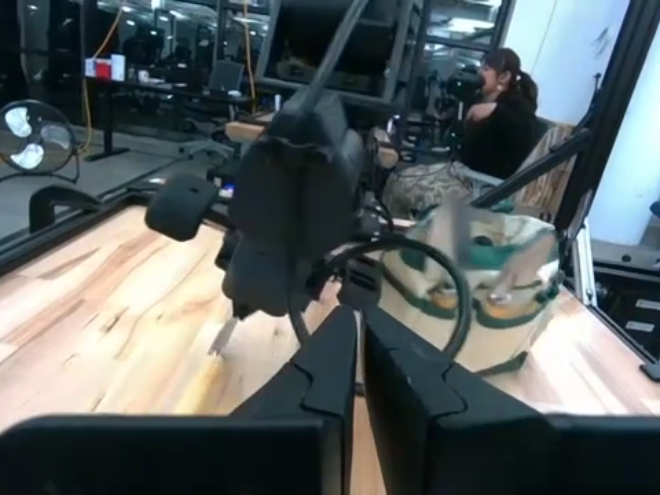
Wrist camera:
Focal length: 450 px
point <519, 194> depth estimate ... 79.3cm.
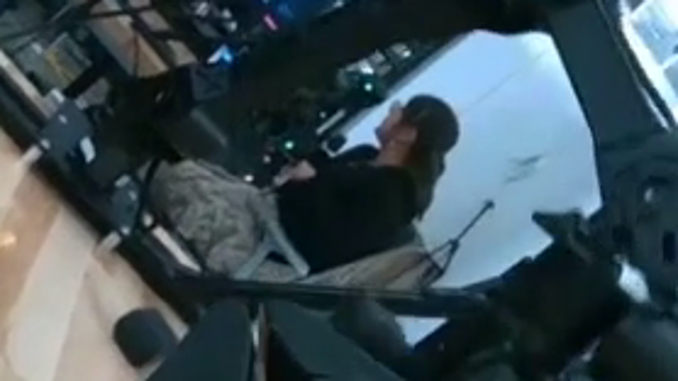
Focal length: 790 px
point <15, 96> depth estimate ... 70.3cm.
